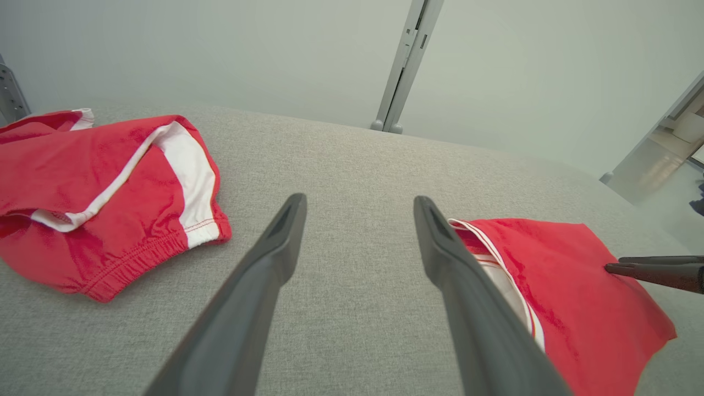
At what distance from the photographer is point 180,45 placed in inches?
25.34

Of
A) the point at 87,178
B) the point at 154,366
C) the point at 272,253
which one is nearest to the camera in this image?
the point at 272,253

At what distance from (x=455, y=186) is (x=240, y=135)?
1.011 feet

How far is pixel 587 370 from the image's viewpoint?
7.85 inches

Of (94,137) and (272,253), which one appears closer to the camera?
(272,253)

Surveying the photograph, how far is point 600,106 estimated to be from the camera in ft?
2.920

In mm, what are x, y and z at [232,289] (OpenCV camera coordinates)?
(-29, 25, 64)

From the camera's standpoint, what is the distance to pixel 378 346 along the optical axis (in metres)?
0.199

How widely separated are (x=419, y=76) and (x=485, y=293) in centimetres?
81.4

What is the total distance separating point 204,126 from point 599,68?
111.3 centimetres

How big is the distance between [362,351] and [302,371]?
0.044m

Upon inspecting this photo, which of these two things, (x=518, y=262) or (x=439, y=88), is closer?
(x=518, y=262)

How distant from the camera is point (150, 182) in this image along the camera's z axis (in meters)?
0.228

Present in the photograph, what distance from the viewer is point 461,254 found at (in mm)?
77

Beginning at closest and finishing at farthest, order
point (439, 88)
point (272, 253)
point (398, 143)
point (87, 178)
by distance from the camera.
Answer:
1. point (272, 253)
2. point (87, 178)
3. point (398, 143)
4. point (439, 88)

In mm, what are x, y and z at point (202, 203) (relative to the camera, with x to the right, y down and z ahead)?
(-127, 13, 225)

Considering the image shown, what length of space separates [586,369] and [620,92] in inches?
42.67

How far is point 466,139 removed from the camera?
0.929m

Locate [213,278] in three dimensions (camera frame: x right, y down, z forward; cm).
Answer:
(-10.8, 7.0, 20.5)

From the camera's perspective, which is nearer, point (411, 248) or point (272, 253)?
point (272, 253)

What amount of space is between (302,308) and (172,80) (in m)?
0.753

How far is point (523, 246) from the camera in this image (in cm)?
26.9

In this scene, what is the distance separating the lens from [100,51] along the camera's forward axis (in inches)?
24.48
